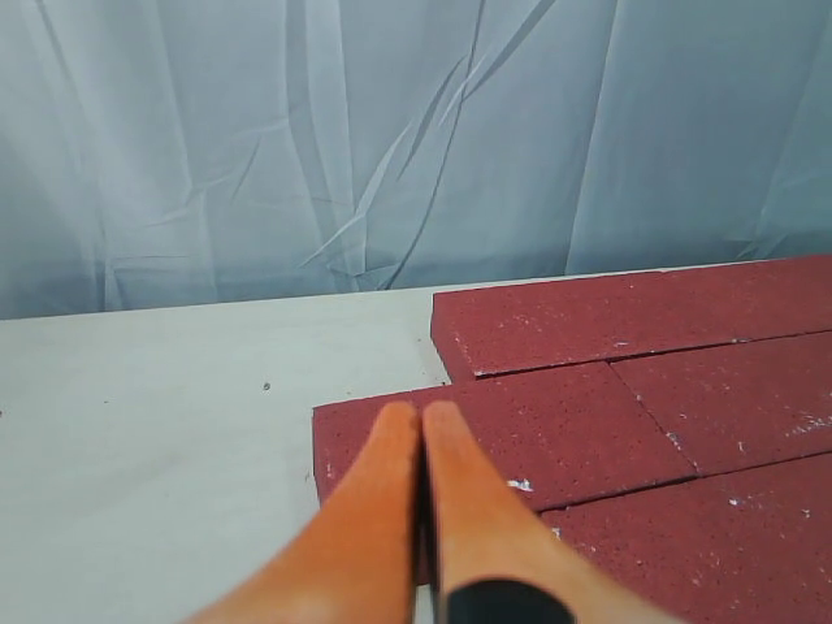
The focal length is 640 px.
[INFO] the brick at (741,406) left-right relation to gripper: right
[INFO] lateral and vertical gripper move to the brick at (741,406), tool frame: 24 centimeters to the right, then 18 centimeters down
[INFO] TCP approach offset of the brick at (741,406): 31 centimeters
